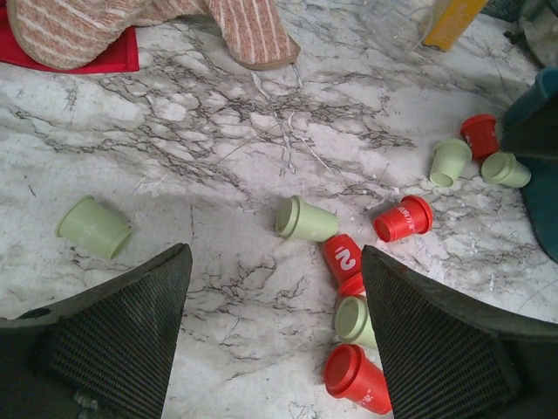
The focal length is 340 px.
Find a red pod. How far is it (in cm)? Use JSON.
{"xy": [342, 252], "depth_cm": 25.8}
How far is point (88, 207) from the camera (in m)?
0.220
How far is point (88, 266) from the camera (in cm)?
23.1
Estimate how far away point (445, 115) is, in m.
0.409
